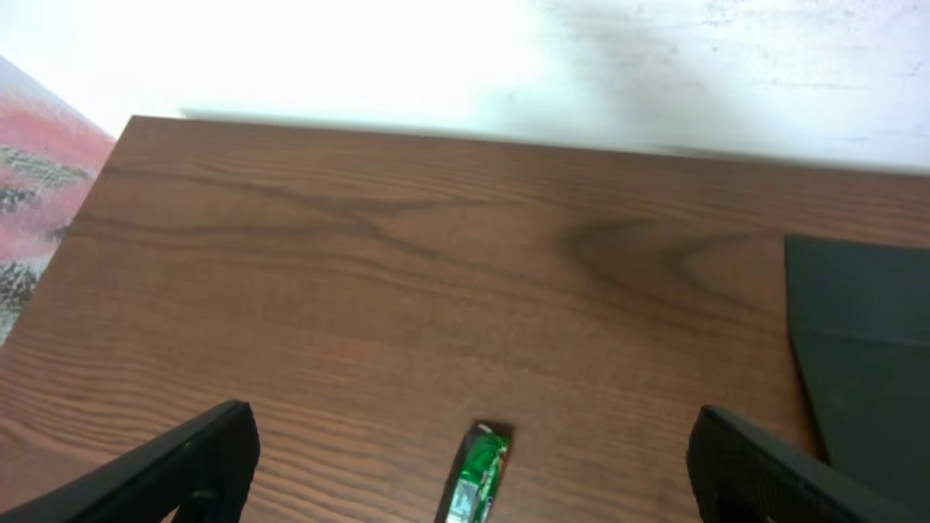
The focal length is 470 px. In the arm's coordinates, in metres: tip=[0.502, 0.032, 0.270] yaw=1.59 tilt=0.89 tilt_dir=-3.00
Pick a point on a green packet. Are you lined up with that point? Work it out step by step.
Green packet: at (472, 484)
Where the gripper would land if it went straight down: (517, 461)
Error right in the image ≈ -0.029 m
Error up in the image ≈ -0.014 m
Image right, in the arm's axes = (cos(yaw), sin(yaw)) = (cos(1.59), sin(1.59)) = (-0.019, 1.000)
Image up, in the arm's axes = (-sin(yaw), cos(yaw)) = (-1.000, -0.019)
Move = error right × image right + error up × image up = -0.029 × (-0.019, 1.000) + (-0.014) × (-1.000, -0.019) = (0.015, -0.029) m
New position = tip + move = (0.502, 0.032) + (0.015, -0.029) = (0.517, 0.003) m
Distance to move = √(0.015² + (-0.029)²) = 0.033 m
Lined up (within 0.02 m)? 0.033 ≥ 0.02, so no
